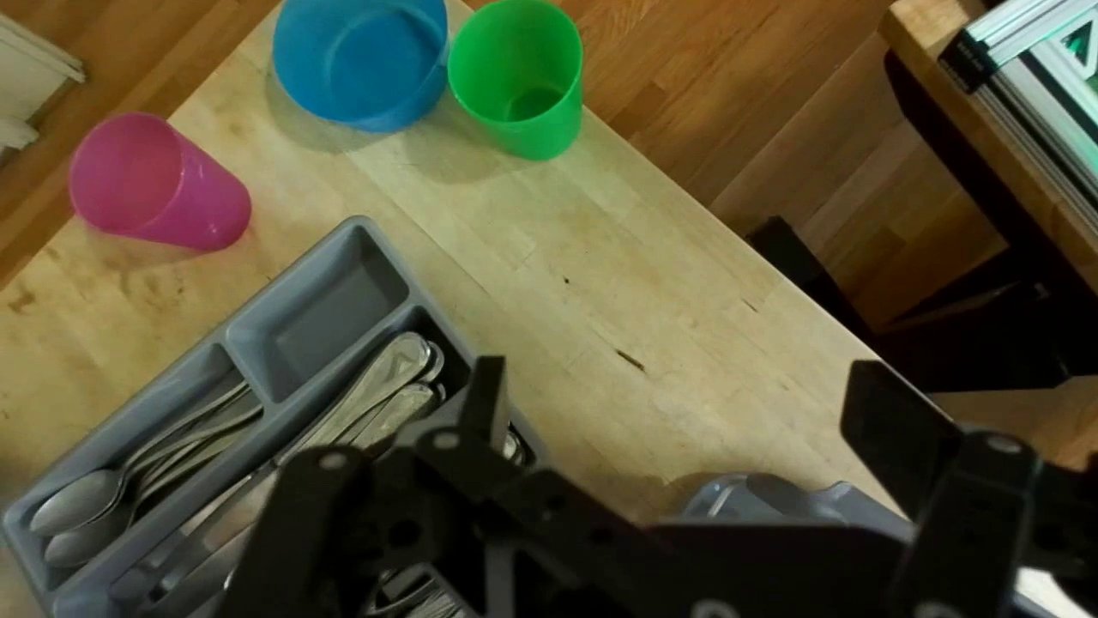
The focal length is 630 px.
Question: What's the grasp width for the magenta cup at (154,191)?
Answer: About 7.0 cm

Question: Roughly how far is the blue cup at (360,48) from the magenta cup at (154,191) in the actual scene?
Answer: About 17.6 cm

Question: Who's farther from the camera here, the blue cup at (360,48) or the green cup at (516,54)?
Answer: The blue cup

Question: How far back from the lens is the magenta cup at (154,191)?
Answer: About 37.4 cm

